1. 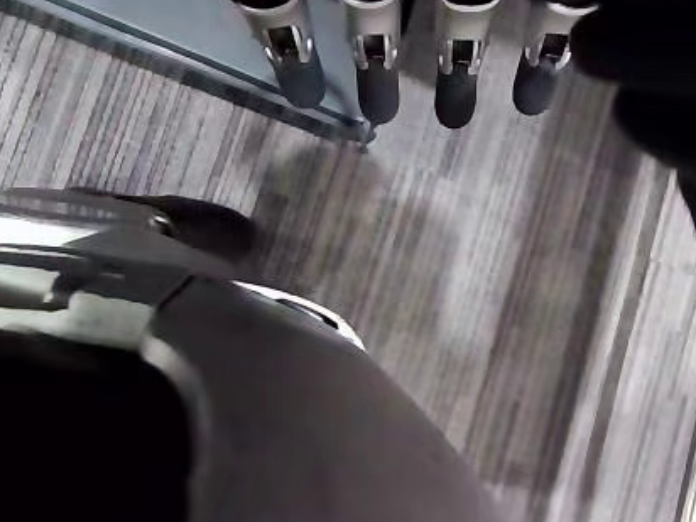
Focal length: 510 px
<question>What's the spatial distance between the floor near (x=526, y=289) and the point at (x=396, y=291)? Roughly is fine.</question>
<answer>18 centimeters</answer>
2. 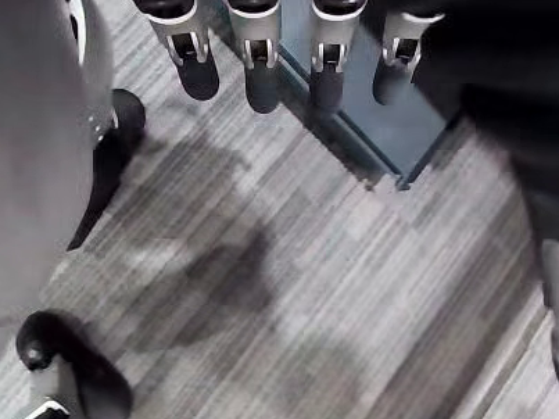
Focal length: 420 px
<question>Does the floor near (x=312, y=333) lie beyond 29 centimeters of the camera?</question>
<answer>Yes</answer>
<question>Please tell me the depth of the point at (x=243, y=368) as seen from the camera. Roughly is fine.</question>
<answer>65 centimeters</answer>
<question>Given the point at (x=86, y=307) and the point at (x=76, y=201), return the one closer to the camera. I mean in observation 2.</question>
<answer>The point at (x=76, y=201)</answer>
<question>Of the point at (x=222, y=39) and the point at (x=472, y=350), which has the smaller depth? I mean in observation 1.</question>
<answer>The point at (x=222, y=39)</answer>
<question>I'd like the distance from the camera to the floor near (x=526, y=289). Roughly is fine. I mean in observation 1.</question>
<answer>67 centimeters</answer>
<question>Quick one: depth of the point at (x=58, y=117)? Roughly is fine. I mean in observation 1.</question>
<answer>56 centimeters</answer>
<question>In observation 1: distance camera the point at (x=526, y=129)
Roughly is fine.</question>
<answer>66 centimeters</answer>
